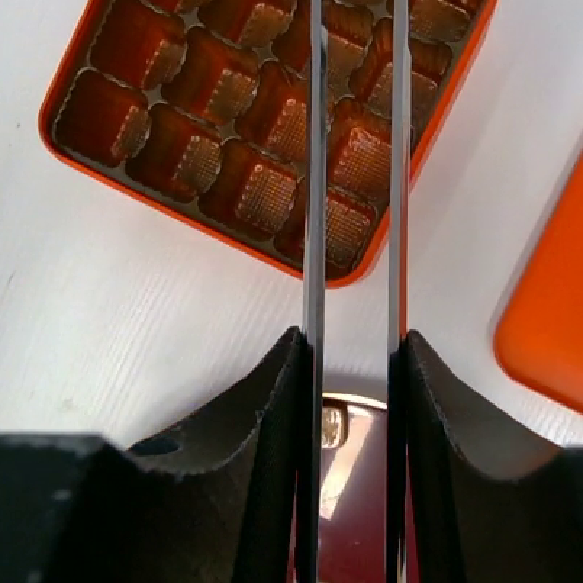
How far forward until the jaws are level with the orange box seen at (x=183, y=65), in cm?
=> 19.4 centimetres
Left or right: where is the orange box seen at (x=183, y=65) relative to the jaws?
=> left
